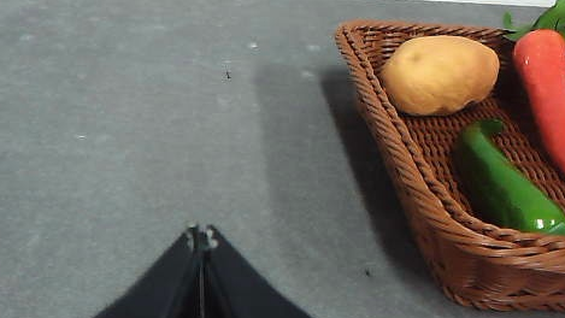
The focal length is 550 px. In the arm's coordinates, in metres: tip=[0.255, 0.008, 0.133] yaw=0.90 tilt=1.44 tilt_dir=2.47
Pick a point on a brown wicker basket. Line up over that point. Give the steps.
Brown wicker basket: pixel (483, 260)
Where the gripper would land: below the picture
Error right in the picture ≈ 0.128 m
Error up in the picture ≈ 0.082 m
Picture right, in the arm's axes = (cos(yaw), sin(yaw)) = (cos(0.90), sin(0.90)) = (0.622, 0.783)
Picture up, in the arm's axes = (-sin(yaw), cos(yaw)) = (-0.783, 0.622)
Move = error right * picture right + error up * picture up = 0.128 * (0.622, 0.783) + 0.082 * (-0.783, 0.622) = (0.015, 0.151) m
Goal = tip + move = (0.255, 0.008) + (0.015, 0.151) = (0.270, 0.159) m
Length of the move = sqrt(0.015^2 + 0.151^2) = 0.152 m
Already lined up (within 0.02 m)? 0.152 >= 0.02, so no
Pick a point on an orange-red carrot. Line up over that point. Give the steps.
Orange-red carrot: pixel (552, 98)
Where the gripper would land: below the picture
Error right in the picture ≈ 0.255 m
Error up in the picture ≈ 0.256 m
Picture right, in the arm's axes = (cos(yaw), sin(yaw)) = (cos(0.90), sin(0.90)) = (0.622, 0.783)
Picture up, in the arm's axes = (-sin(yaw), cos(yaw)) = (-0.783, 0.622)
Move = error right * picture right + error up * picture up = 0.255 * (0.622, 0.783) + 0.256 * (-0.783, 0.622) = (-0.042, 0.359) m
Goal = tip + move = (0.255, 0.008) + (-0.042, 0.359) = (0.213, 0.367) m
Length of the move = sqrt((-0.042)^2 + 0.359^2) = 0.361 m
Already lined up (within 0.02 m)? 0.361 >= 0.02, so no
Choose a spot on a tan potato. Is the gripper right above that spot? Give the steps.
Tan potato: pixel (439, 72)
Where the gripper would land: below the picture
Error right in the picture ≈ 0.178 m
Error up in the picture ≈ 0.276 m
Picture right, in the arm's axes = (cos(yaw), sin(yaw)) = (cos(0.90), sin(0.90)) = (0.622, 0.783)
Picture up, in the arm's axes = (-sin(yaw), cos(yaw)) = (-0.783, 0.622)
Move = error right * picture right + error up * picture up = 0.178 * (0.622, 0.783) + 0.276 * (-0.783, 0.622) = (-0.105, 0.311) m
Goal = tip + move = (0.255, 0.008) + (-0.105, 0.311) = (0.150, 0.319) m
Length of the move = sqrt((-0.105)^2 + 0.311^2) = 0.328 m
Lined up (within 0.02 m)? 0.328 >= 0.02, so no
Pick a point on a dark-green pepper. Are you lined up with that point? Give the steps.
Dark-green pepper: pixel (502, 183)
Where the gripper would land: below the picture
Error right in the picture ≈ 0.176 m
Error up in the picture ≈ 0.159 m
Picture right, in the arm's axes = (cos(yaw), sin(yaw)) = (cos(0.90), sin(0.90)) = (0.622, 0.783)
Picture up, in the arm's axes = (-sin(yaw), cos(yaw)) = (-0.783, 0.622)
Move = error right * picture right + error up * picture up = 0.176 * (0.622, 0.783) + 0.159 * (-0.783, 0.622) = (-0.015, 0.237) m
Goal = tip + move = (0.255, 0.008) + (-0.015, 0.237) = (0.240, 0.245) m
Length of the move = sqrt((-0.015)^2 + 0.237^2) = 0.237 m
Lined up (within 0.02 m)? 0.237 >= 0.02, so no
